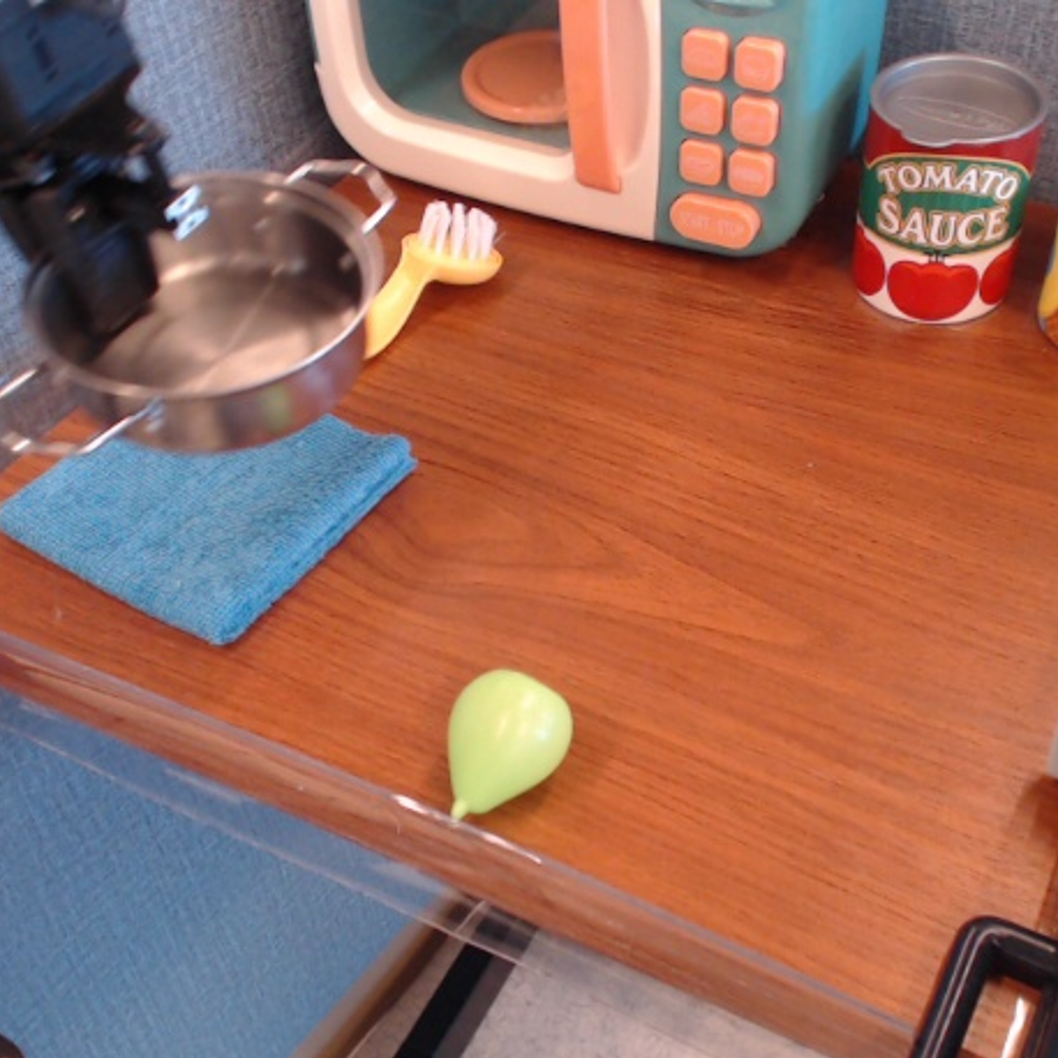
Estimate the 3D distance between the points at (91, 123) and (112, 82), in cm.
2.3
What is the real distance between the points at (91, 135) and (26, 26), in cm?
3.1
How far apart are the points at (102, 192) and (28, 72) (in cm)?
3.5
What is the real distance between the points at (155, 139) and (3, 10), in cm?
5.0
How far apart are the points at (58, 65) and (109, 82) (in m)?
0.017
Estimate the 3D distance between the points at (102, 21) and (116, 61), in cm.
1.1
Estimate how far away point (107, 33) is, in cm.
39.4
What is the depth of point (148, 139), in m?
0.372
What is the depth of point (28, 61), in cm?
37.6
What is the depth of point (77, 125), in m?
0.385
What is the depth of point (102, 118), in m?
0.385
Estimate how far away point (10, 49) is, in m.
0.370
